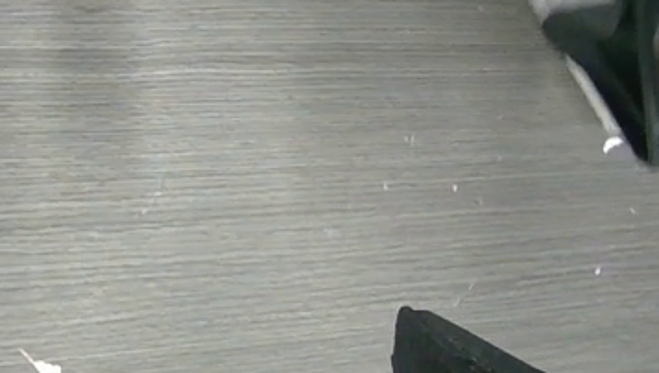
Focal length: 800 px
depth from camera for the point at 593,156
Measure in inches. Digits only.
15.9
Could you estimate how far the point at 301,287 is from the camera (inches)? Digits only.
14.1
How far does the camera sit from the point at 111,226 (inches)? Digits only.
12.5
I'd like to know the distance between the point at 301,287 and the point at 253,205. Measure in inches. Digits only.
1.8
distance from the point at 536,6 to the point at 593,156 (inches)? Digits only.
3.3
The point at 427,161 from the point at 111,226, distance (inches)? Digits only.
5.6
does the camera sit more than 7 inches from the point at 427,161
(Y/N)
Y
